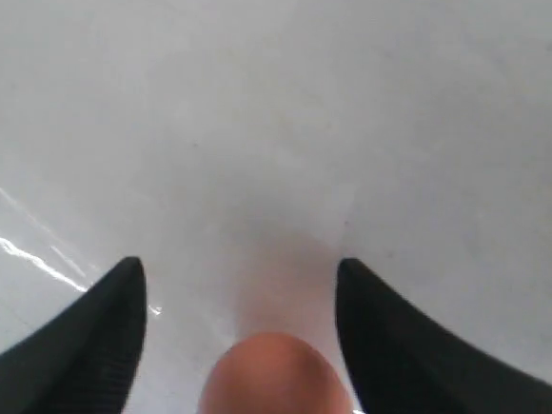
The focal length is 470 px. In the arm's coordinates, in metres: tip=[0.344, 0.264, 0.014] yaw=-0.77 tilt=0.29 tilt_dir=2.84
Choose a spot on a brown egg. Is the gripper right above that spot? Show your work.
Brown egg: pixel (271, 373)
Spot straight below the gripper: (257, 256)
Error right in the image: about 0.011 m
Error up in the image: about -0.007 m
Image right, in the arm's axes = (cos(yaw), sin(yaw)) = (cos(-0.77), sin(-0.77)) = (0.718, -0.696)
Image up, in the arm's axes = (-sin(yaw), cos(yaw)) = (0.696, 0.718)
Move = error right * image right + error up * image up = 0.011 * (0.718, -0.696) + (-0.007) * (0.696, 0.718) = (0.003, -0.013) m
Target = tip + move = (0.344, 0.264) + (0.003, -0.013) = (0.347, 0.251) m
Distance to move = sqrt(0.003^2 + (-0.013)^2) = 0.013 m
Lined up (within 0.02 m)? 0.013 < 0.02, so yes
